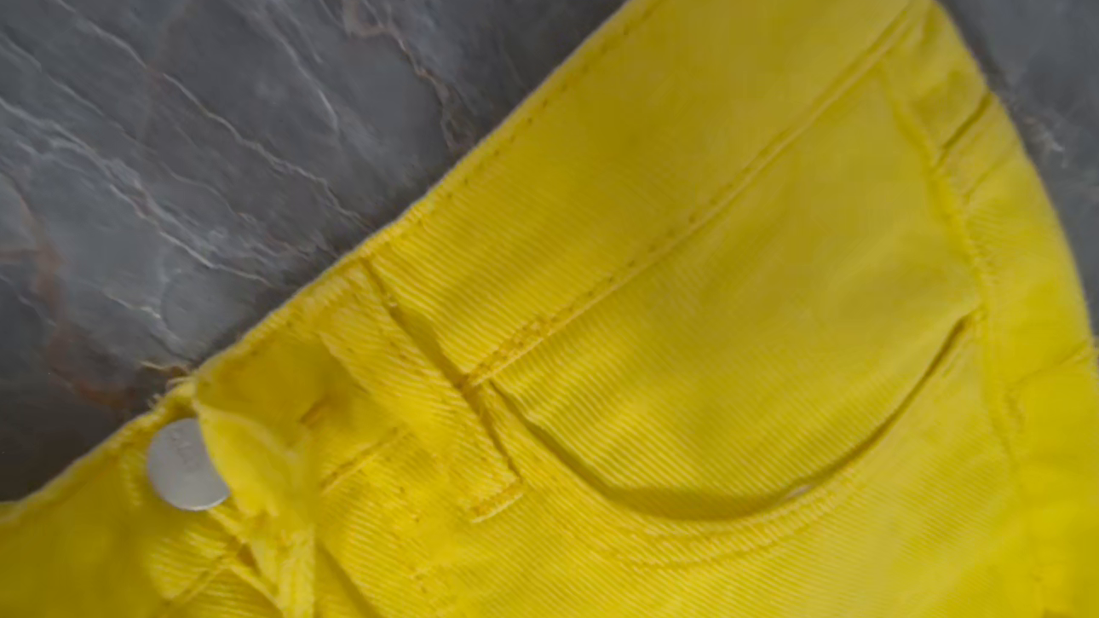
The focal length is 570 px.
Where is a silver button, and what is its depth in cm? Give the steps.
Pixel: (187, 464)
Opposite edges: (163, 427), (201, 511)
Span in pixels = √((201 - 163)² + (511 - 427)²) = 92 px
Physical span ≈ 1.7 cm
Depth = focal length · physical span / span in pixels = 570 · 1.7 / 92 = 10.5 cm
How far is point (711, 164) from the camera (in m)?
0.113
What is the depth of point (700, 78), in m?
0.108
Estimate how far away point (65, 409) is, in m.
0.113
